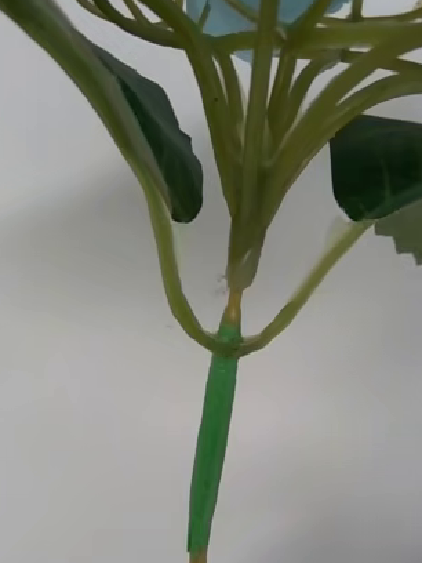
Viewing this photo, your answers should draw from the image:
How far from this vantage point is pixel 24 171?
20.1 cm

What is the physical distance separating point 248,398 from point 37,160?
0.117 metres

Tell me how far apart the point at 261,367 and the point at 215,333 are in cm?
2.1

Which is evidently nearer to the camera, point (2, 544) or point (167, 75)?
point (2, 544)

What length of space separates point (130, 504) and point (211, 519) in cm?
3.0

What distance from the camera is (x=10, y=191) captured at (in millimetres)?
199

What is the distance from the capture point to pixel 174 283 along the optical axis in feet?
0.659

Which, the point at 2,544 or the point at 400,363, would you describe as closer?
the point at 2,544

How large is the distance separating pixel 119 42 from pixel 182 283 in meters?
0.093

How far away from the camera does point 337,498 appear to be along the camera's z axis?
0.646 feet

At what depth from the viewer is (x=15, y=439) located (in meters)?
0.188

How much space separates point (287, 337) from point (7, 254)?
0.107 m

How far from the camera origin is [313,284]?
206mm

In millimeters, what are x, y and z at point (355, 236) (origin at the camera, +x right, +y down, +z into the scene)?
(55, -17, 210)

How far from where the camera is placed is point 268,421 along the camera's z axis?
0.198 metres

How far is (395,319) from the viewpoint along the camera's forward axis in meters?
0.208

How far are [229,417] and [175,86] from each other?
0.126 metres

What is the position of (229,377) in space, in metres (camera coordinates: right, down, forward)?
(0.007, 0.036, 0.199)

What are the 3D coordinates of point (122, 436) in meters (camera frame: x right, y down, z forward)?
(-0.032, 0.057, 0.192)

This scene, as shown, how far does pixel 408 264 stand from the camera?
21.1 cm
